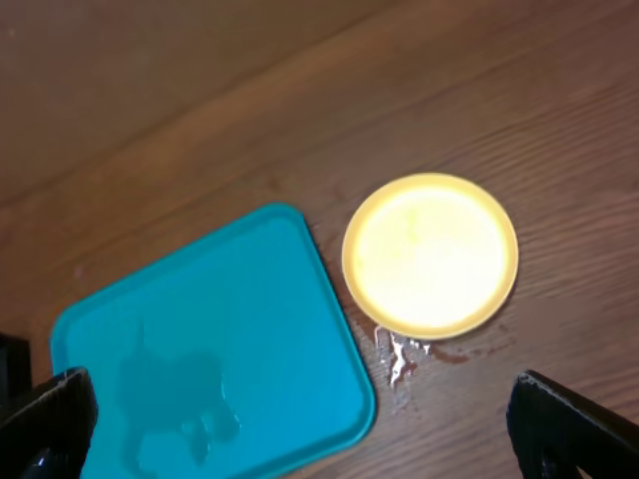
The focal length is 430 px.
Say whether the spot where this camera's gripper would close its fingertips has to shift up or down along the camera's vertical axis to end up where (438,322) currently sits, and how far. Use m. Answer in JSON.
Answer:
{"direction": "down", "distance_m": 0.055}

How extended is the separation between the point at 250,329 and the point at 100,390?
0.235 metres

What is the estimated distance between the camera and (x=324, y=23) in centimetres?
61.7

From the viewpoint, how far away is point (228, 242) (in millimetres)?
583

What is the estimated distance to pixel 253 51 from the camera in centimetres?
62.4

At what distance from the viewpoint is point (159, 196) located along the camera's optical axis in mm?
649

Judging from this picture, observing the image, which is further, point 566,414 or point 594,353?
point 594,353

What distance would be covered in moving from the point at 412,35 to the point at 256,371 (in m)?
0.495

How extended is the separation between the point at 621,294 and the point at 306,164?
38.3 cm

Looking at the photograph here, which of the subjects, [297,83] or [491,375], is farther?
[297,83]

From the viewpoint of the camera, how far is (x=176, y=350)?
1.824 ft

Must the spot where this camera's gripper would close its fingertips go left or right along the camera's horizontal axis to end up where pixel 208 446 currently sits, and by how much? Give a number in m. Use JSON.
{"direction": "left", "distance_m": 0.128}

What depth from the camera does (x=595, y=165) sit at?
479 millimetres

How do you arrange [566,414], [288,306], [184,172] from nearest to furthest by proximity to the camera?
[566,414] → [288,306] → [184,172]

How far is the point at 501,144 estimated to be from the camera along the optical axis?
1.698 feet

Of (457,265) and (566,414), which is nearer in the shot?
(566,414)

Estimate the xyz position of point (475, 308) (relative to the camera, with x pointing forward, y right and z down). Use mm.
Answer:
(462, 164, 72)

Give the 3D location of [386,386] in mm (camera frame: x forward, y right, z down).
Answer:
(471, 72, 159)

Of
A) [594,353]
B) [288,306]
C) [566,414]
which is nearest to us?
[566,414]

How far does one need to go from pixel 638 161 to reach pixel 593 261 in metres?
0.120

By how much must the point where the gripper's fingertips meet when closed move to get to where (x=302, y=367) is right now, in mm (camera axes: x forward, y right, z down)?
(405, -15, 114)

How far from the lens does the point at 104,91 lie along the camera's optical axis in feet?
2.000

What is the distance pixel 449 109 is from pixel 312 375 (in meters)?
0.368

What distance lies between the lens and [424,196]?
50.9cm

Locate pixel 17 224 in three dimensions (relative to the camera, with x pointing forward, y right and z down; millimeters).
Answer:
(725, -527, -27)

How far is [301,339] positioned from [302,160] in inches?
9.52

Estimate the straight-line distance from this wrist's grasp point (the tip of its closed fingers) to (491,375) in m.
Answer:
0.407
